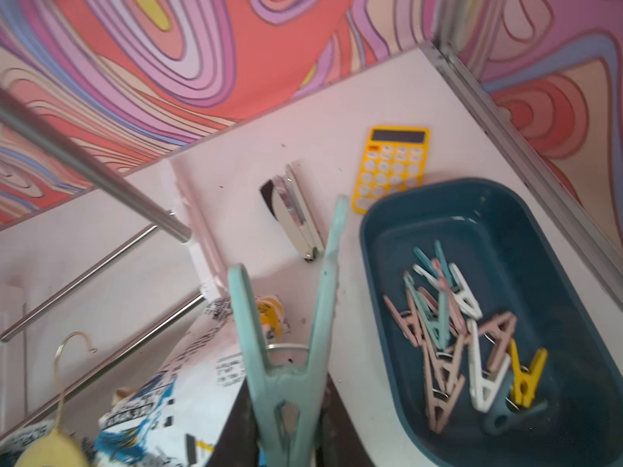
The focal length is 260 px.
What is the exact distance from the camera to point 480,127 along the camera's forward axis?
16.65 inches

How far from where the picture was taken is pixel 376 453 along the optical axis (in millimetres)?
284

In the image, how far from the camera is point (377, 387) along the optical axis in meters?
0.307

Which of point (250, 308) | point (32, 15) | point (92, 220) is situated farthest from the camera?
point (92, 220)

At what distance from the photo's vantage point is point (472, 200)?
1.084 ft

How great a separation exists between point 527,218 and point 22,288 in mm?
827

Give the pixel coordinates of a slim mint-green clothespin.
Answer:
(284, 388)

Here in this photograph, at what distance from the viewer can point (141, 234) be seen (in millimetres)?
452

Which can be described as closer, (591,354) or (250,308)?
(250,308)

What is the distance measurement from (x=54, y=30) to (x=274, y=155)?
1.231 ft

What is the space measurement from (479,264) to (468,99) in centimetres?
27.7

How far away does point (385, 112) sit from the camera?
0.464 metres

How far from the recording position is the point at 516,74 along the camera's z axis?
40.5cm

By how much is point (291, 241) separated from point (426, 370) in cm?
21.4

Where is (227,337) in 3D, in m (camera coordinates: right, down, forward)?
(-0.077, 0.088, 0.231)

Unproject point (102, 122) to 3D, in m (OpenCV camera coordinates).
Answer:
(-0.422, -0.208, 0.483)

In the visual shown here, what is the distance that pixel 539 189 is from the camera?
371 millimetres

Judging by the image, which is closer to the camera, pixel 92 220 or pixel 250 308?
pixel 250 308

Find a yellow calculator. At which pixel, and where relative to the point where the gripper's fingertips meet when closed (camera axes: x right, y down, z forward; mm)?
[393,166], offset (128, -143, 308)

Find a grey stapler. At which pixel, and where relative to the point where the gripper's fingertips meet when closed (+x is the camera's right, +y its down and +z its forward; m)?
(296, 214), offset (-0.016, -0.078, 0.300)
